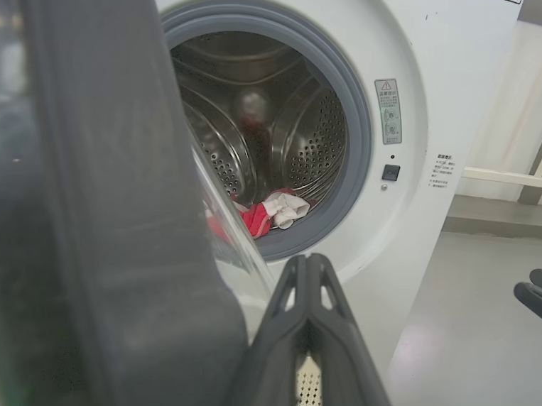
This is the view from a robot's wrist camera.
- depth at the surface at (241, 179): 851 millimeters.
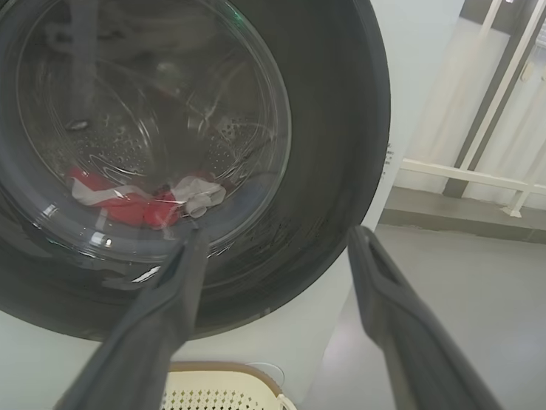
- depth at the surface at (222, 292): 433 millimeters.
